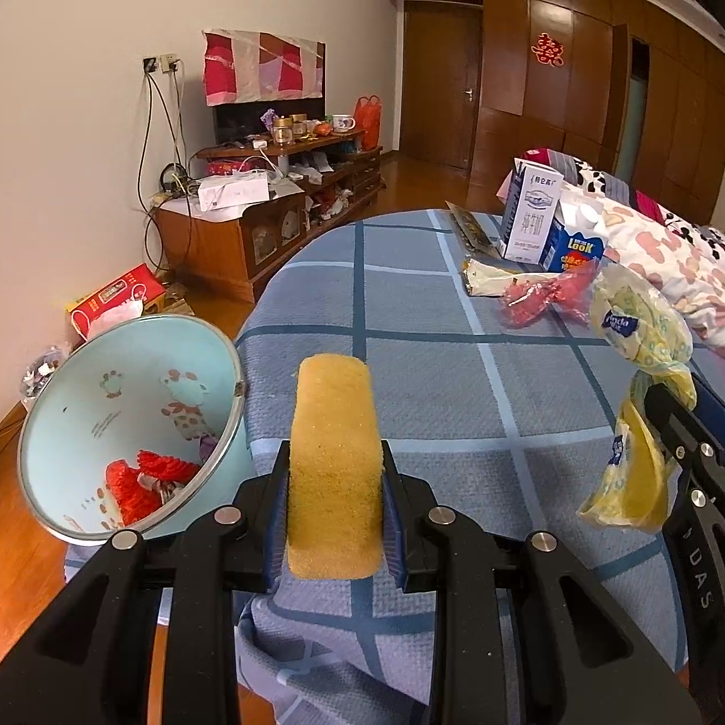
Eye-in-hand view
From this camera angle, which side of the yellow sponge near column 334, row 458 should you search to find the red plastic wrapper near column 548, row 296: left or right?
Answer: right
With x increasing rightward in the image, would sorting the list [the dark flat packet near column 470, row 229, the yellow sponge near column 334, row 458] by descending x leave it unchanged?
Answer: yes
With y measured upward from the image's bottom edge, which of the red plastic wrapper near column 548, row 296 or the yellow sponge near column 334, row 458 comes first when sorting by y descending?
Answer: the red plastic wrapper
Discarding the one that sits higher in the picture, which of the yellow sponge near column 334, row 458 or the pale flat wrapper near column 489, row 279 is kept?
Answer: the yellow sponge
